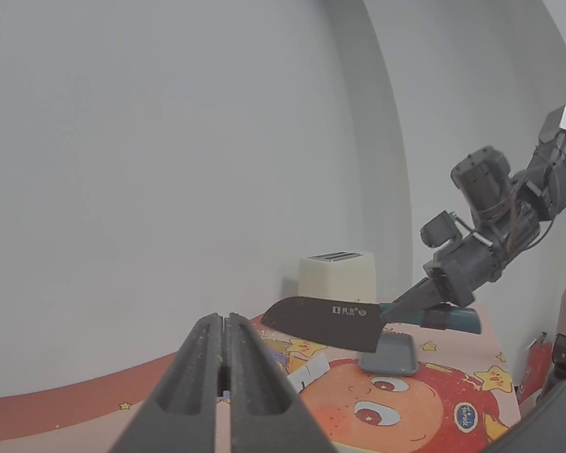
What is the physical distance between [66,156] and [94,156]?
0.049 meters

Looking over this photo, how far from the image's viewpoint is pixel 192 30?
0.493 meters

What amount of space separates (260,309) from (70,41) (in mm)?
790

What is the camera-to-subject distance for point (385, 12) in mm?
1277

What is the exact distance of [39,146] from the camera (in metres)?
0.242

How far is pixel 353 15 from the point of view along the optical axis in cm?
160.3

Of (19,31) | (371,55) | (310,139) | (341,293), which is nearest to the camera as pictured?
(19,31)

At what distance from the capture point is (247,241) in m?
0.668

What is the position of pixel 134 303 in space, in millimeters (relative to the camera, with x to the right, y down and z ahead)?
(-260, 150, 392)

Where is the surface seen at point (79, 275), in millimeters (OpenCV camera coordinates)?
(-314, 91, 308)

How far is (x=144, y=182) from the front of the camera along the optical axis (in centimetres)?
40.8

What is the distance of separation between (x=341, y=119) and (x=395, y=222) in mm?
708

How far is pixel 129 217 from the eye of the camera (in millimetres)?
385

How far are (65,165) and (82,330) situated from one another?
0.277 metres

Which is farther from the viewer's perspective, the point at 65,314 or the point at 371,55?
the point at 371,55

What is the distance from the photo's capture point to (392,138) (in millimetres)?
1556

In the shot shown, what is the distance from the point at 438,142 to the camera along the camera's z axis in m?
1.280

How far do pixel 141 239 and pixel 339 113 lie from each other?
1380 mm

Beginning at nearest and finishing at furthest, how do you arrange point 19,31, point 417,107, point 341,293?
1. point 19,31
2. point 341,293
3. point 417,107

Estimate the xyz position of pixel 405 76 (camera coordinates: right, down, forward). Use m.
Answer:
(0.779, -0.850, 1.305)

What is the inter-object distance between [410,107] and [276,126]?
99.1 cm

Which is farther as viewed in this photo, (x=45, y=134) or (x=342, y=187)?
(x=342, y=187)

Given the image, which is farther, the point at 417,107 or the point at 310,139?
the point at 417,107
